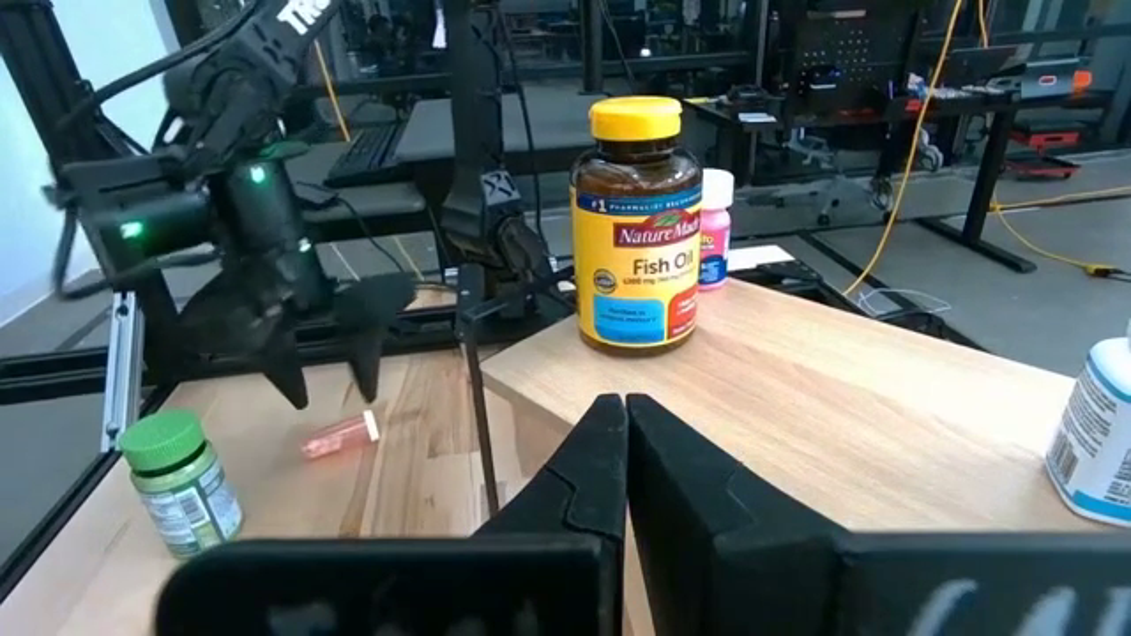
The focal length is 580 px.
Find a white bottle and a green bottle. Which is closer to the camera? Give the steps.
White bottle: at (1089, 453), depth ~ 21.1 cm
Green bottle: at (189, 502), depth ~ 38.5 cm
Comparison: 21.1 < 38.5
Answer: white bottle
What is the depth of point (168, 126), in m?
0.368
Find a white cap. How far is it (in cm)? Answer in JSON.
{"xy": [716, 177], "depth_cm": 37.9}
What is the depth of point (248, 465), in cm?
48.7
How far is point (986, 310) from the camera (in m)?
2.277
